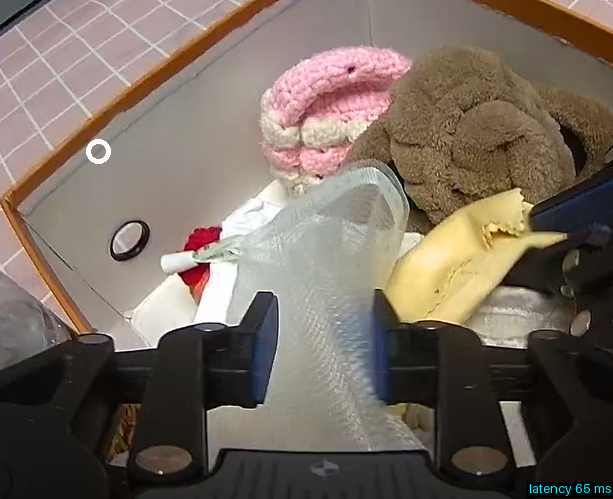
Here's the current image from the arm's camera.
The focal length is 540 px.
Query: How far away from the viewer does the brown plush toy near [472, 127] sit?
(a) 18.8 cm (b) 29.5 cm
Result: a
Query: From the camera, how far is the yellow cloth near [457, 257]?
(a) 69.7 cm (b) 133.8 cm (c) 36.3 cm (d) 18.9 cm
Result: d
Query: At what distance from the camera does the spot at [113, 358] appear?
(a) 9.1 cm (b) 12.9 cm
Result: a
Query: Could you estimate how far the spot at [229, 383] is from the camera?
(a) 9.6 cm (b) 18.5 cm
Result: a
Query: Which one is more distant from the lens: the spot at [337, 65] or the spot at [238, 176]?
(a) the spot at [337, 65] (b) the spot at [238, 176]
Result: b
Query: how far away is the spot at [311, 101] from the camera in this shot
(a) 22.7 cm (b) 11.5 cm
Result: a
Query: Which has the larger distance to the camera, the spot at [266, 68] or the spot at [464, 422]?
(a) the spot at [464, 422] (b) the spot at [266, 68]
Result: b
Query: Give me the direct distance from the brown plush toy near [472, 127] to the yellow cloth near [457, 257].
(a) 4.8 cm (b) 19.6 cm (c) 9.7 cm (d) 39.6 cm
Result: a
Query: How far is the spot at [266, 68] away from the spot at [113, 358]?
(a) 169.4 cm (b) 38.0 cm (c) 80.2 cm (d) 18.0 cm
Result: d
